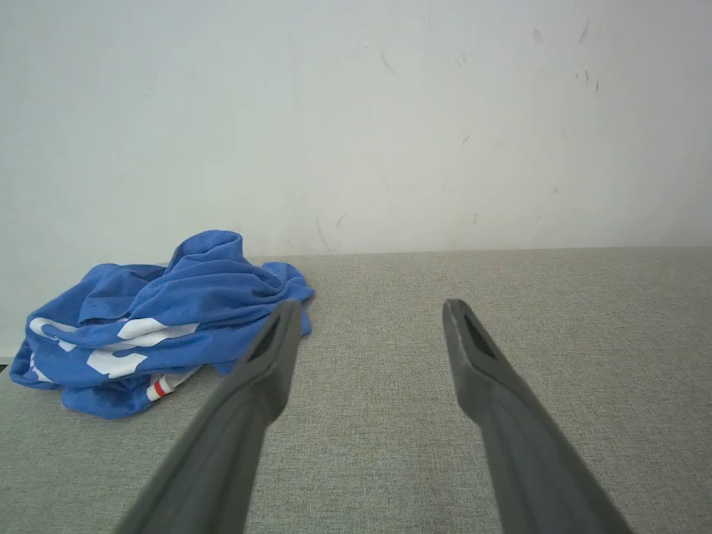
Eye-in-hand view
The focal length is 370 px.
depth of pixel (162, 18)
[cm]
~48.3 cm
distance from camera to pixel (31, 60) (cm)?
~51.9 cm
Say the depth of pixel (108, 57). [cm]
~51.2 cm
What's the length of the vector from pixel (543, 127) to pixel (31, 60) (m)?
~0.739 m
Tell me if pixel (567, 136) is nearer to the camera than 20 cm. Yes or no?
no
